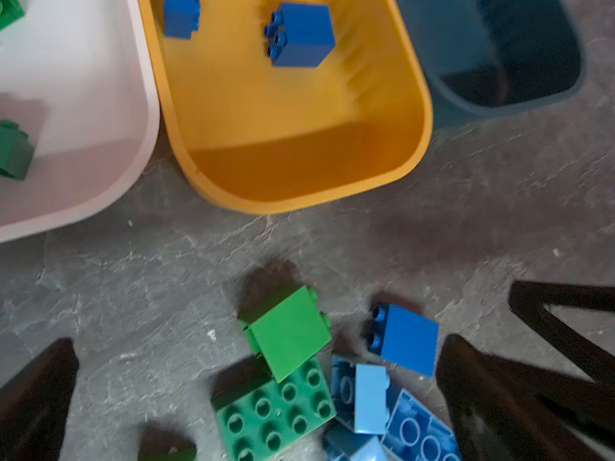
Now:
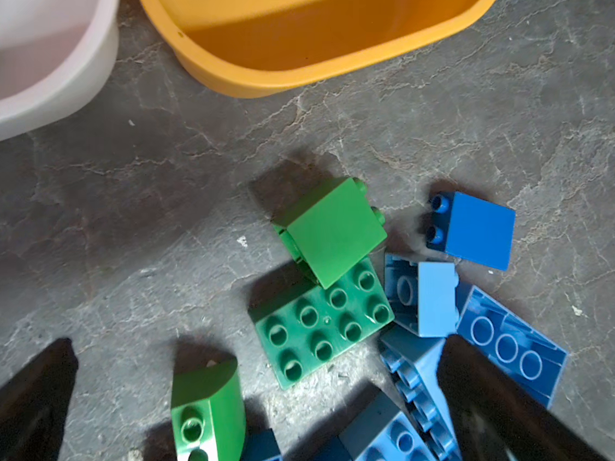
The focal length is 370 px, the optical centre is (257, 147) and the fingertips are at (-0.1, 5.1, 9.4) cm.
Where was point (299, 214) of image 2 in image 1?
[261, 313]
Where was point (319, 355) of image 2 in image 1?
[270, 446]
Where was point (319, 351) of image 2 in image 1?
[270, 442]
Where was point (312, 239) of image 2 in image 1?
[271, 336]
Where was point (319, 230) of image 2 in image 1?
[277, 329]
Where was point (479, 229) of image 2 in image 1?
[409, 337]
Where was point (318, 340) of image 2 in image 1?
[269, 431]
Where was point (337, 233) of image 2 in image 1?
[292, 333]
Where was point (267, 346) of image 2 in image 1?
[225, 434]
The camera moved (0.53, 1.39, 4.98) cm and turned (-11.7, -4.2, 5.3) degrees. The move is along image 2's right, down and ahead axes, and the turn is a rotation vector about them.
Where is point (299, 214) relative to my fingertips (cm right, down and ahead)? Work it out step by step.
In image 1: (261, 313)
Lens distortion: small, but non-square pixels can throw off triangulation
Depth by eye ≈ 17.1 cm
Right of the camera ≈ 1.9 cm
Down from the camera ≈ 2.9 cm
From the fingertips = (right, down, depth) - fingertips = (1.9, 2.9, 17.1) - (-0.1, 5.1, 9.4) = (2.0, -2.2, 7.7) cm
Is that point where the fingertips would close? no
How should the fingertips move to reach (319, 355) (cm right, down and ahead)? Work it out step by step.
In image 1: (270, 446)
Lens distortion: small, but non-square pixels can throw off triangulation
Depth by eye ≈ 17.2 cm
Right of the camera ≈ 2.9 cm
Down from the camera ≈ 9.1 cm
From the fingertips = (right, down, depth) - fingertips = (2.9, 9.1, 17.2) - (-0.1, 5.1, 9.4) = (3.0, 4.0, 7.8) cm
Is that point where the fingertips would close? no
